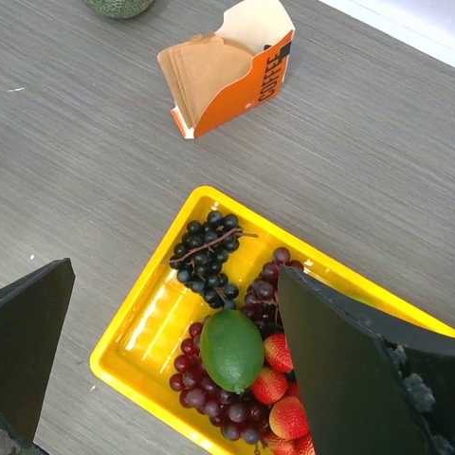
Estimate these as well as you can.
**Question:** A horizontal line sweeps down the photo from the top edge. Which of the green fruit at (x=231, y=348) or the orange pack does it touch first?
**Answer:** the orange pack

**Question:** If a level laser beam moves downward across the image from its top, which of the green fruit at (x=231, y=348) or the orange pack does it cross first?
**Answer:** the orange pack

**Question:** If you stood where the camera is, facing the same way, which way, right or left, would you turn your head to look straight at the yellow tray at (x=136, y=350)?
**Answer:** left

